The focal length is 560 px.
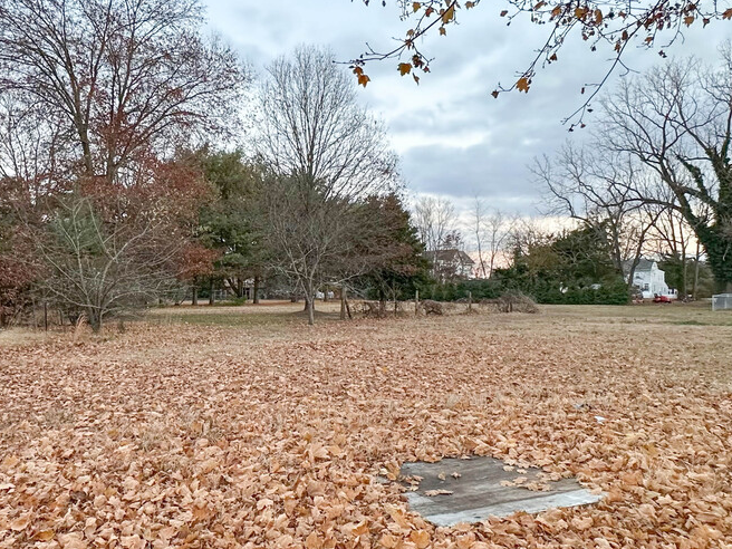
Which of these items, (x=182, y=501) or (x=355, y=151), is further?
(x=355, y=151)

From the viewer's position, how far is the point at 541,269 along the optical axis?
35029 mm

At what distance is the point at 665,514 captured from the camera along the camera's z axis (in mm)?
3582

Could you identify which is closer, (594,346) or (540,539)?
(540,539)

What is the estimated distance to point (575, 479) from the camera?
4243 mm

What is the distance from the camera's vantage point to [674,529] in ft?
11.1

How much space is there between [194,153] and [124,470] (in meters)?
21.3

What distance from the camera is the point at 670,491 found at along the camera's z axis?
398cm

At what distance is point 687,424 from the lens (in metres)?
5.76

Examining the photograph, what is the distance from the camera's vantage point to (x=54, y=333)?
13.5 meters

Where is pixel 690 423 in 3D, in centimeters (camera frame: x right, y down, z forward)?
(306, 145, 581)

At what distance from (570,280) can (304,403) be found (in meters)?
31.7

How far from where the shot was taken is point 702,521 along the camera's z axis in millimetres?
3491

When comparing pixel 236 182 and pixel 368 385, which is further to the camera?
pixel 236 182

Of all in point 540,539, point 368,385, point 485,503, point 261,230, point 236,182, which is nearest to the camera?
point 540,539

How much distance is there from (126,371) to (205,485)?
17.6ft

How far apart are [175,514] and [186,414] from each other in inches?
99.6

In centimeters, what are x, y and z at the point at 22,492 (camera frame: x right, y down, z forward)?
(-244, 154, 363)

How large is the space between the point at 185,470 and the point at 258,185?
18849mm

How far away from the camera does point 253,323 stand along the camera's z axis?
19.3 m

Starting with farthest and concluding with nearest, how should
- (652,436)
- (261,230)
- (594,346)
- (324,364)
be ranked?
(261,230)
(594,346)
(324,364)
(652,436)

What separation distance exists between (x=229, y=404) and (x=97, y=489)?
2.60 m

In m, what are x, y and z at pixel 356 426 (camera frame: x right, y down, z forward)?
(-0.13, 1.51, 5.53)
